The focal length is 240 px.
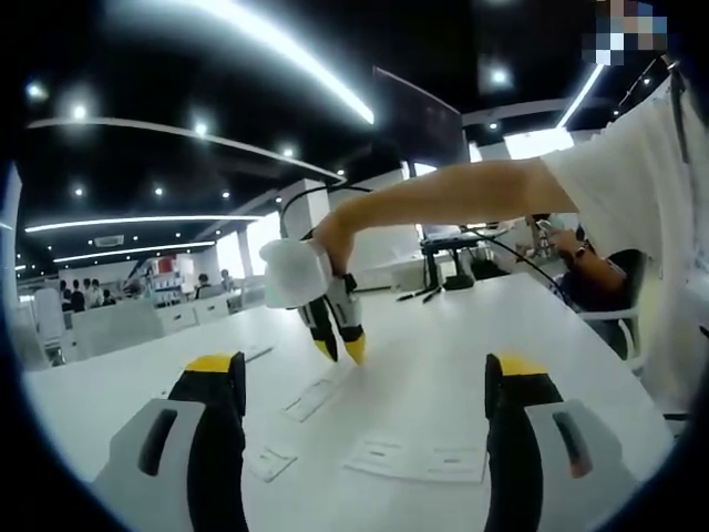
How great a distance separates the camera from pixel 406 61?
1.959m

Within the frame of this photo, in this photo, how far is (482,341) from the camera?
29.7 cm

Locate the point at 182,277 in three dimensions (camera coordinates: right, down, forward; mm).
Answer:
(-4375, 424, 4434)

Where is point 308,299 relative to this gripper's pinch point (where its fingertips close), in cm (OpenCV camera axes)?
(-5.6, -0.8, 12.0)

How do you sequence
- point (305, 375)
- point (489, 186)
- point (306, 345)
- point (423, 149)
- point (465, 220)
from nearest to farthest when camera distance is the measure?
point (489, 186)
point (465, 220)
point (305, 375)
point (306, 345)
point (423, 149)

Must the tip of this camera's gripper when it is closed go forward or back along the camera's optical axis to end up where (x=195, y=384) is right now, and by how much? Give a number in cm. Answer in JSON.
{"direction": "back", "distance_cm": 5.9}

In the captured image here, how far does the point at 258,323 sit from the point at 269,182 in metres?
4.172

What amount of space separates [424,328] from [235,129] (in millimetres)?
3215

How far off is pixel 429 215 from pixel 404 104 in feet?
2.365

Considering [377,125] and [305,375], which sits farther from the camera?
[377,125]

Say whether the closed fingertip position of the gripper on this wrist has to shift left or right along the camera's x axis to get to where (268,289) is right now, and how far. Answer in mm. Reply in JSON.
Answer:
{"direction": "left", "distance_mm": 100}

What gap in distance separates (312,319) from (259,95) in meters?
2.791

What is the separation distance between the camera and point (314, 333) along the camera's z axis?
32.0 cm

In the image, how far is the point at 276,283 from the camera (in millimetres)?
233

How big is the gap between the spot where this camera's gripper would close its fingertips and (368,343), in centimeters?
30.4

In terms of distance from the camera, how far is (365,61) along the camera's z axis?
6.157 ft

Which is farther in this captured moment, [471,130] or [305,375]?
[471,130]

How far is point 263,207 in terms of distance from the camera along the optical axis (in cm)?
516.5

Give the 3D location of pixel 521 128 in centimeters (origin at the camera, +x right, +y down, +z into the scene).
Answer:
(311.7, -260.6, 331.7)

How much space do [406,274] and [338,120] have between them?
2318mm

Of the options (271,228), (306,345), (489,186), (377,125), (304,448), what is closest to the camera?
(304,448)

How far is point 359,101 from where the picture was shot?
2182 mm

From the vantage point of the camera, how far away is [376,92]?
2.175 feet

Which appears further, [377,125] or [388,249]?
[388,249]

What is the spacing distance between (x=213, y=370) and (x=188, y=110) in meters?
2.996

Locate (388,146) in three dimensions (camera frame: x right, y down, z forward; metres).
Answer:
(0.087, -0.396, 0.755)

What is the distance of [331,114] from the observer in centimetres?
274.9
